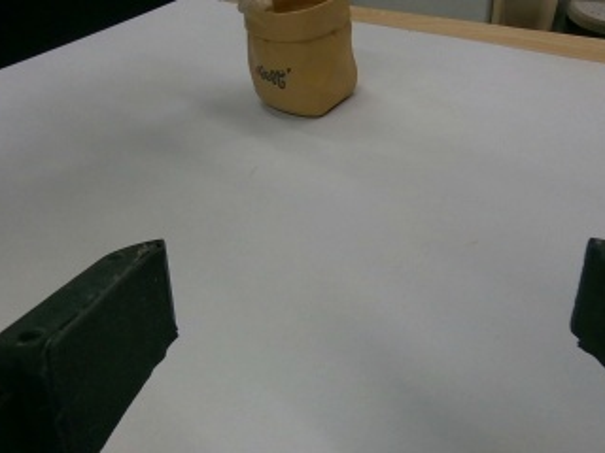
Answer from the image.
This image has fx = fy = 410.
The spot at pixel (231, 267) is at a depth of 22 centimeters.
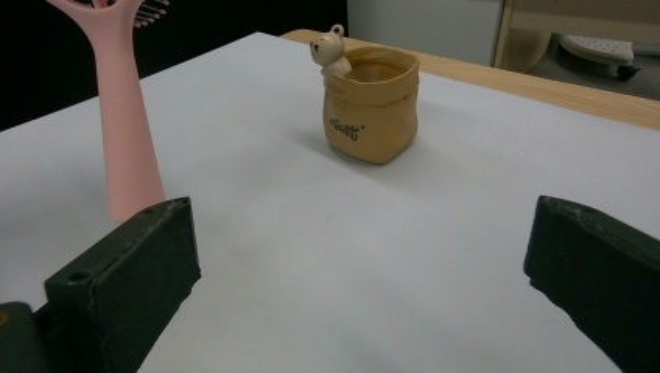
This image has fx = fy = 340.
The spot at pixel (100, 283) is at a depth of 6 centimeters.
